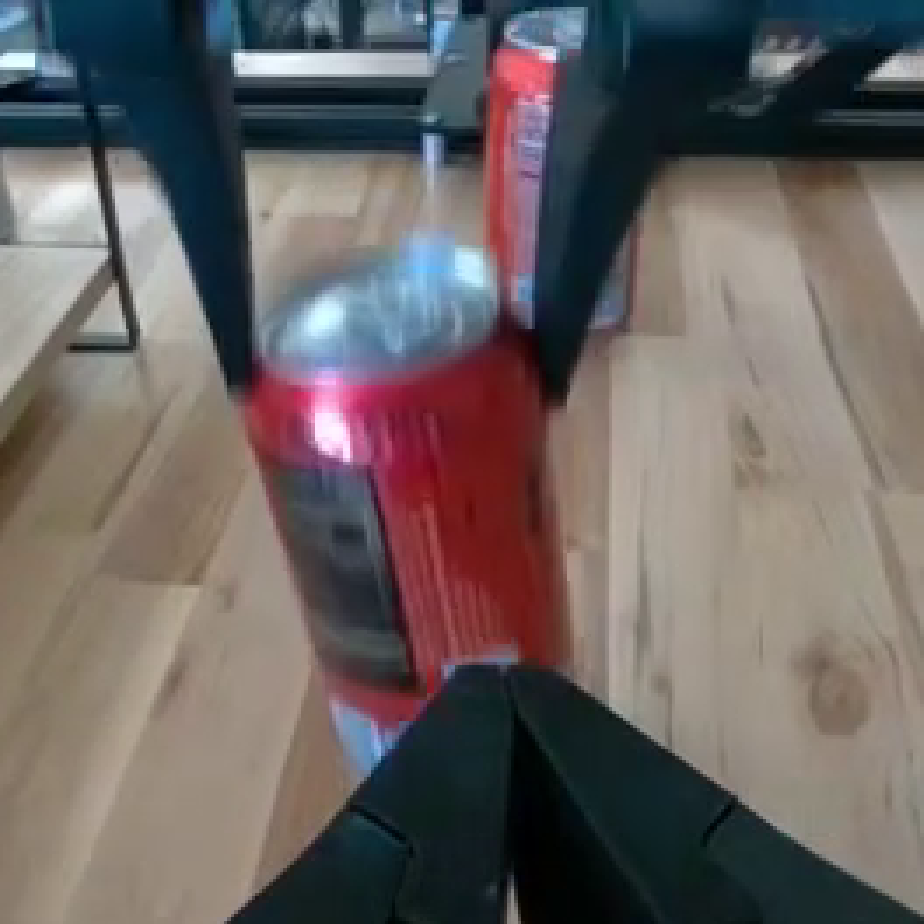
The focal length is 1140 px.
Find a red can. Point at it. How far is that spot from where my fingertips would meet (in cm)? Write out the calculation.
Where the fingertips would meet: at (511, 718), depth ≈ 11.0 cm
Red can: at (393, 407), depth ≈ 21.9 cm
Forward = object depth - fingertip depth = 21.9 - 11.0 = 10.9 cm
Right of the fingertips ≈ -1.3 cm
Down from the fingertips ≈ -4.1 cm
Distance = √(forward² + right² + down²) = √(10.9² + (-1.3)² + (-4.1)²) = 11.7 cm
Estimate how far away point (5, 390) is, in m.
0.393
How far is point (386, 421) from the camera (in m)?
0.220
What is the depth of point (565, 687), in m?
0.099
